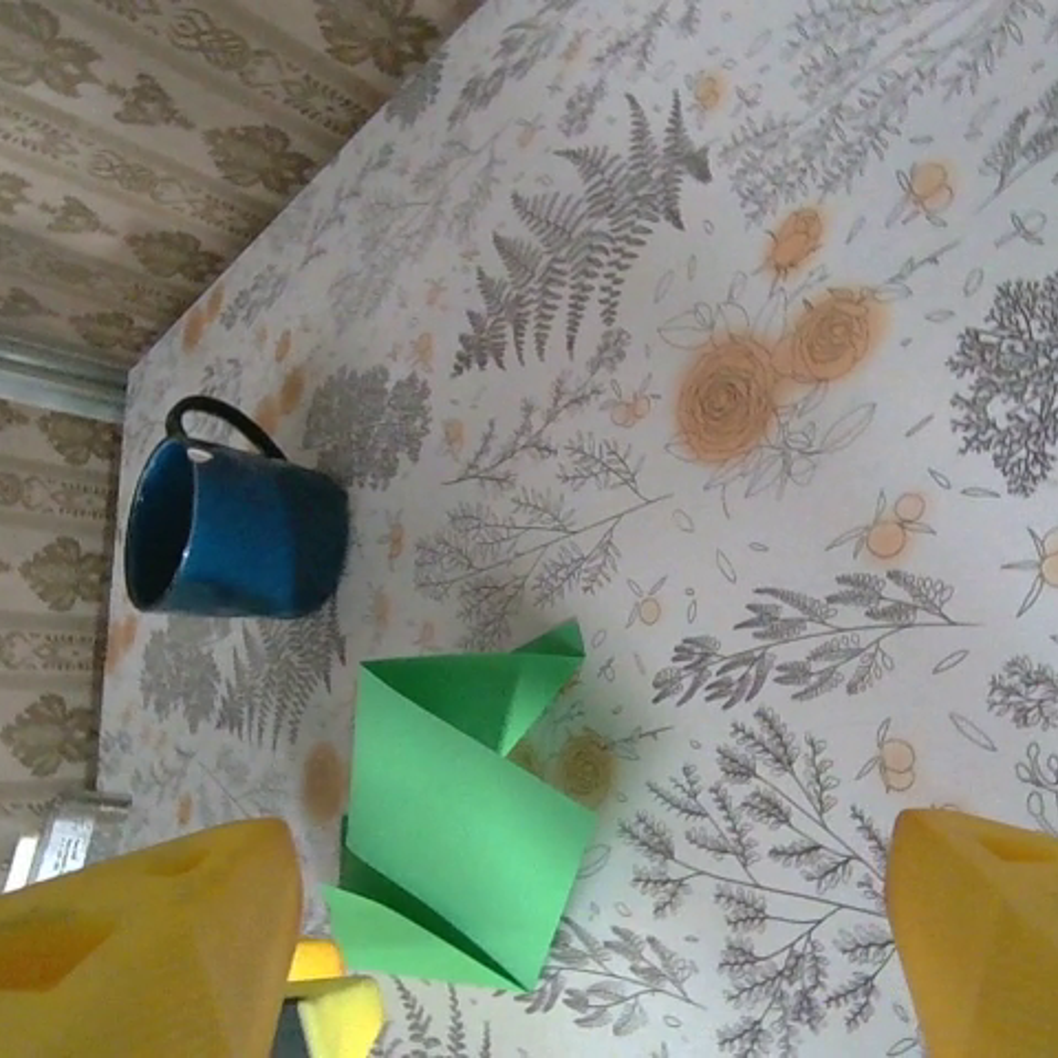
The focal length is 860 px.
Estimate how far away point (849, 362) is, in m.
0.263
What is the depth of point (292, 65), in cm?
50.4
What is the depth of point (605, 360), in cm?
34.0
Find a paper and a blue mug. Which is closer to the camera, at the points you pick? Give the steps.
Paper: pixel (461, 849), depth ≈ 30.4 cm
Blue mug: pixel (236, 534), depth ≈ 40.7 cm
Depths: 30.4 < 40.7
Closer to the camera: paper
